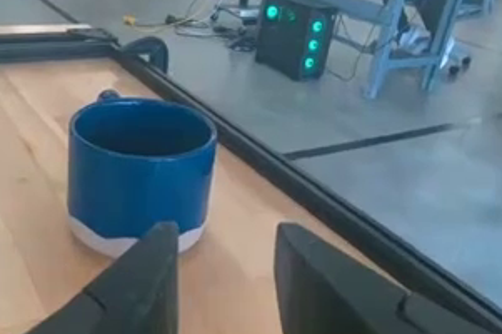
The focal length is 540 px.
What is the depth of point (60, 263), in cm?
35.9
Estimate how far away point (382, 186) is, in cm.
223.5
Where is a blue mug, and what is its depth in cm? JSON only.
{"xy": [139, 172], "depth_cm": 33.4}
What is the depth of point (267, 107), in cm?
291.2
